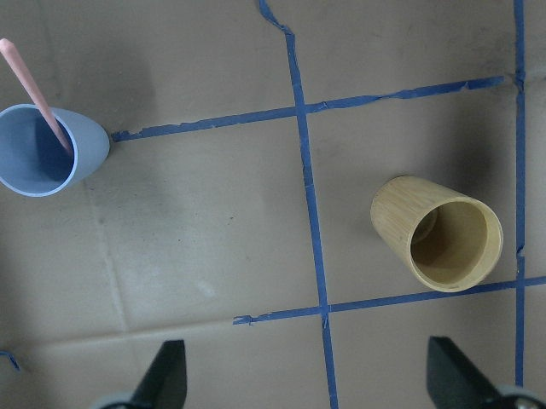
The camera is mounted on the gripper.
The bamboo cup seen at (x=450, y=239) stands 0.127 m high.
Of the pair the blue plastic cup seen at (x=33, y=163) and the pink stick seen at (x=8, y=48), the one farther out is the blue plastic cup.
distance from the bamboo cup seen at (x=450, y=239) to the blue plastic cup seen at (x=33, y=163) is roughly 0.423 m
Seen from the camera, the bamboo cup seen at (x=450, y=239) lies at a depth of 0.403 m.
